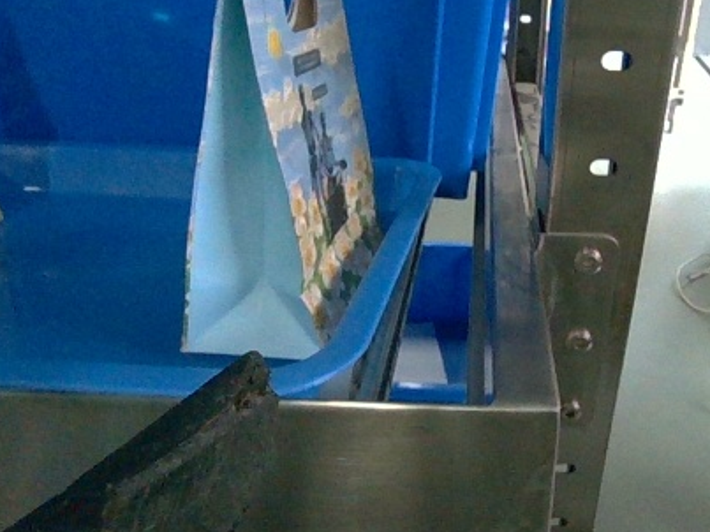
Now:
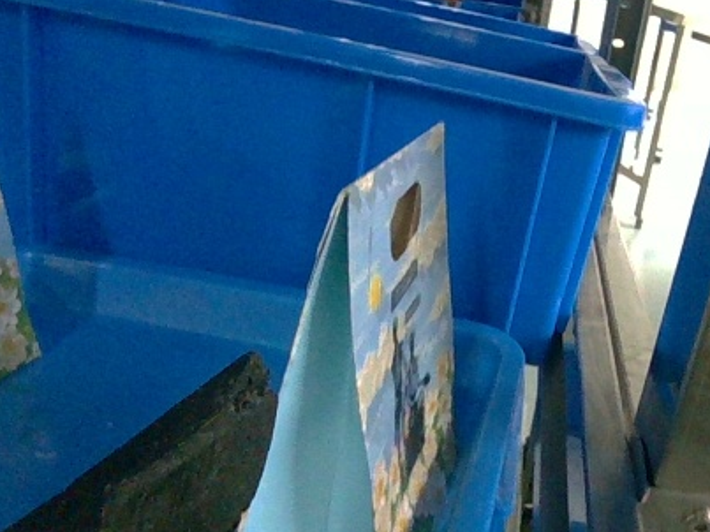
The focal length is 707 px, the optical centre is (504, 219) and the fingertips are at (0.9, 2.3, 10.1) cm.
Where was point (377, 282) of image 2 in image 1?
[276, 36]
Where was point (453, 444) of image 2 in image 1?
[378, 233]
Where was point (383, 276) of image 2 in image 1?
[282, 35]
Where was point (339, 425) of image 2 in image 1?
[261, 165]
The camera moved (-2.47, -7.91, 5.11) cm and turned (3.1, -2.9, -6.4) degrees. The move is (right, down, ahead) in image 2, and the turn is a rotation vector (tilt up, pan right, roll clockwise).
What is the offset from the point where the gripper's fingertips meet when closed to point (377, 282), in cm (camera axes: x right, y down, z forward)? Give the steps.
Match in image 1: (276, 36)
Lens distortion: small
Corrected for the turn = (276, 36) rotated by (-3.1, 2.9, 6.4) degrees = (337, 57)
Parallax in y = 57 − 282 = -225 px
Pixels from centre = 57 − 219 = -162 px
Depth = (focal length × move down − pixels from centre × move ahead) / parallax = (707 × (-7.91) − (-162) × 5.11) / (-225) = (-5592.37 − (-827.82)) / (-225) = -4764.55 / (-225) = 21.2 cm
Right of the camera = (x − centre x) × depth / focal length = (377 − 504) × 21.2 / 707 = -3.8 cm
Down from the camera = (y − centre y) × depth / focal length = (282 − 219) × 21.2 / 707 = 1.9 cm
From the fingertips = (right, down, depth) − fingertips = (-3.8, 1.9, 21.2) − (0.9, 2.3, 10.1) = (-4.7, -0.4, 11.1) cm
Is that point where the fingertips would close? no
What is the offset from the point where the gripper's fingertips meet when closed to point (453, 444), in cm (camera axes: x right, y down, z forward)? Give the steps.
Match in image 1: (378, 233)
Lens distortion: small
Corrected for the turn = (378, 233) rotated by (-3.1, 2.9, 6.4) degrees = (411, 259)
Parallax in y = 259 − 444 = -185 px
Pixels from centre = 259 − 219 = 40 px
Depth = (focal length × move down − pixels from centre × move ahead) / parallax = (707 × (-7.91) − 40 × 5.11) / (-185) = (-5592.37 − 204.4) / (-185) = -5796.77 / (-185) = 31.3 cm
Right of the camera = (x − centre x) × depth / focal length = (453 − 504) × 31.3 / 707 = -2.3 cm
Down from the camera = (y − centre y) × depth / focal length = (444 − 219) × 31.3 / 707 = 10.0 cm
From the fingertips = (right, down, depth) − fingertips = (-2.3, 10.0, 31.3) − (0.9, 2.3, 10.1) = (-3.2, 7.7, 21.2) cm
Is that point where the fingertips would close? no
